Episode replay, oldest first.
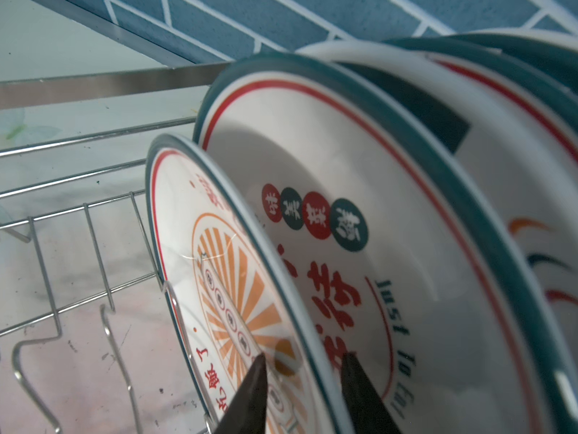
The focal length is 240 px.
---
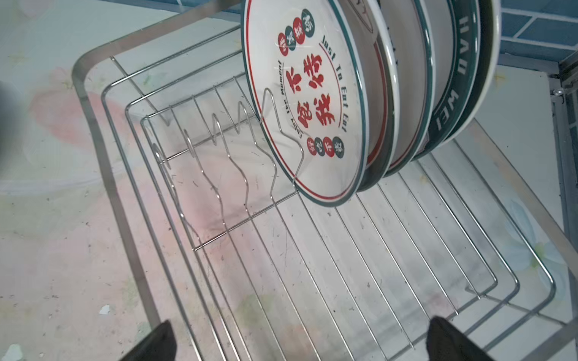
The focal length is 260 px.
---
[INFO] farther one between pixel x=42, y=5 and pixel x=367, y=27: pixel x=42, y=5
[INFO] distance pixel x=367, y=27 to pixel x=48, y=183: 41 cm
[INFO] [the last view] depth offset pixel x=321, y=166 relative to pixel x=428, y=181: -8 cm
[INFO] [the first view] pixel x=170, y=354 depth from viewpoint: 20 cm
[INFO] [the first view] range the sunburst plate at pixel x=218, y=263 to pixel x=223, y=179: 5 cm
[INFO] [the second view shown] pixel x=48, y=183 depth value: 34 cm
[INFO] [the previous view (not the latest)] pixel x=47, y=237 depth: 20 cm
